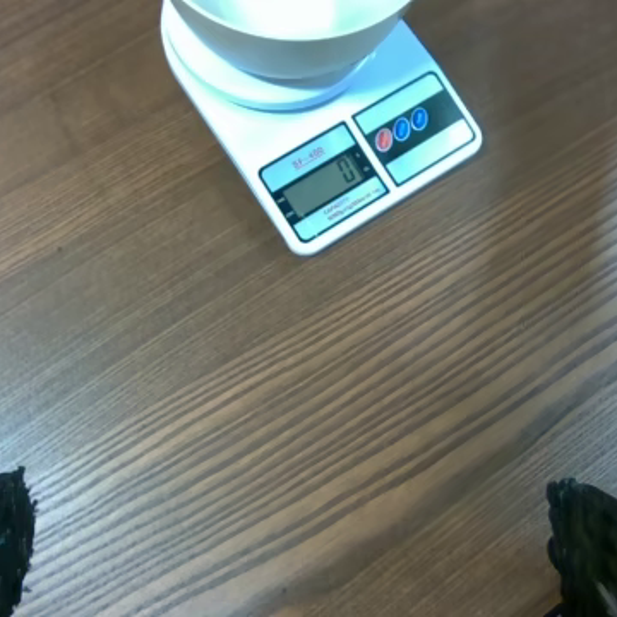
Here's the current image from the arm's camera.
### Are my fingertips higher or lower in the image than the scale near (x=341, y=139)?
The fingertips are lower in the image.

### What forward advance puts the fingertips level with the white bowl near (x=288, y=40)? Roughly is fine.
Approx. 23 centimeters.

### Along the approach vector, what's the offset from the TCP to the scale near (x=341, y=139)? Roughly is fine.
Approx. 30 centimeters.

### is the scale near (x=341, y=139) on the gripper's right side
Yes.

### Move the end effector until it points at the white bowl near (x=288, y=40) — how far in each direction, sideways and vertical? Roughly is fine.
1 centimeter left and 7 centimeters up.

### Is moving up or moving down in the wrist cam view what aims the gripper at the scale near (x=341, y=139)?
Up.

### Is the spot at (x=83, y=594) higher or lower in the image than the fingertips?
The spot at (x=83, y=594) is lower in the image.

